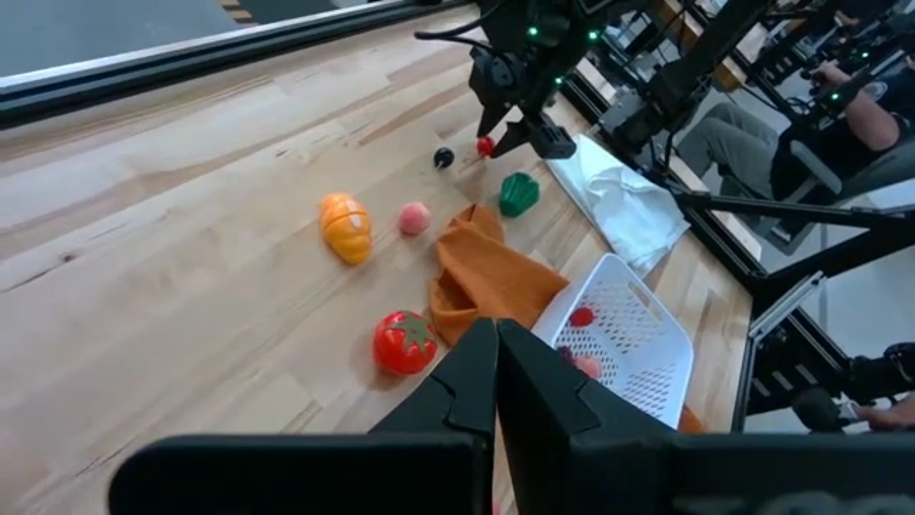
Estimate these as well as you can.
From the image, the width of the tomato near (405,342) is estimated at 5cm.
